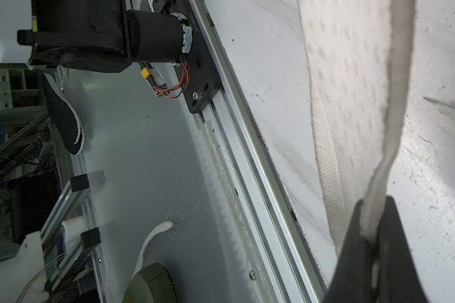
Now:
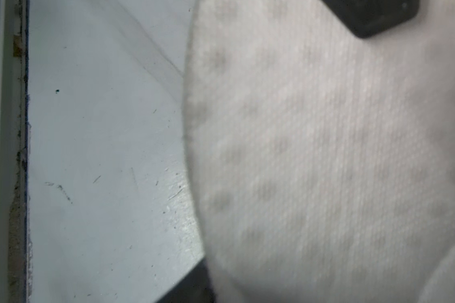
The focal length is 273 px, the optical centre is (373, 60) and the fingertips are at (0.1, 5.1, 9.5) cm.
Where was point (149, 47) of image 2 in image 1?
out of view
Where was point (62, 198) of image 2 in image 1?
[260, 101]
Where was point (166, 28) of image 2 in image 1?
out of view
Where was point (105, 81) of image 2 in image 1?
[249, 25]
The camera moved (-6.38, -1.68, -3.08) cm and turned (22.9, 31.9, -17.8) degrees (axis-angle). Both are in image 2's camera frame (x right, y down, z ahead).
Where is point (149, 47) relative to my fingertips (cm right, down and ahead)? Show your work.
In image 1: out of view, so can't triangulate
Depth by eye ~ 25.0 cm
Right of the camera = (x - centre x) * depth / focal length = (149 - 373) * 25.0 / 273 = -20.5 cm
Down from the camera = (y - centre y) * depth / focal length = (47 - 60) * 25.0 / 273 = -1.2 cm
Offset = (right, down, depth) - fingertips = (-20.5, -1.2, 25.0) - (0.1, 5.1, 9.5) = (-20.6, -6.3, 15.5) cm
Between the fingers? no
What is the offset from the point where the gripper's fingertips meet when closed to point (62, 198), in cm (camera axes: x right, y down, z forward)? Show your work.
In image 1: (260, 101)
Lens distortion: small
Corrected for the turn = (260, 101) rotated by (-22.9, -31.9, 17.8) degrees = (-109, 191)
Disparity in x = -109 - 62 = -171 px
Pixels from centre = -109 - 373 = -482 px
Depth = (focal length * move right - pixels from centre * move ahead) / disparity = (273 * (-6.38) - (-482) * (-3.08)) / (-171) = (-1741.74 - 1484.56) / (-171) = -3226.3 / (-171) = 18.9 cm
Right of the camera ~ -21.7 cm
Down from the camera ~ 9.0 cm
Offset = (right, down, depth) - fingertips = (-21.7, 9.0, 18.9) - (0.1, 5.1, 9.5) = (-21.8, 3.9, 9.4) cm
Between the fingers? no
